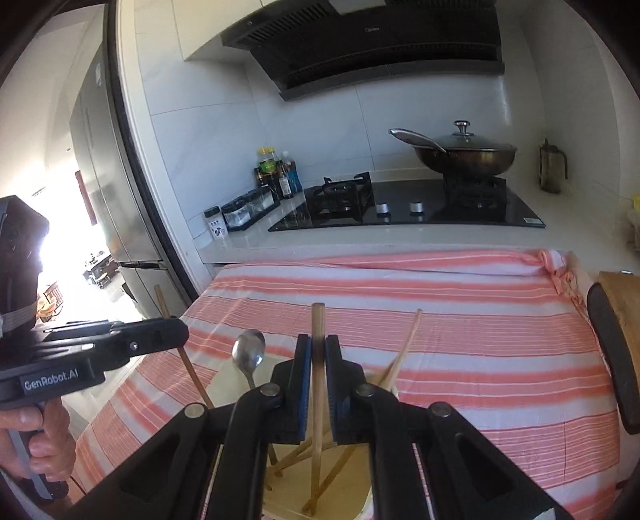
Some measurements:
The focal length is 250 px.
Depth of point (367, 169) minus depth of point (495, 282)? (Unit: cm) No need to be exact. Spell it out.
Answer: fifty-nine centimetres
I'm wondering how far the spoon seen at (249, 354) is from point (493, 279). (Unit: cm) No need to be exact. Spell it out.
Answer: forty-three centimetres
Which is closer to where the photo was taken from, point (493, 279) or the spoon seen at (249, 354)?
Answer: the spoon seen at (249, 354)
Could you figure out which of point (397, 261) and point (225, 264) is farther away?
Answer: point (225, 264)
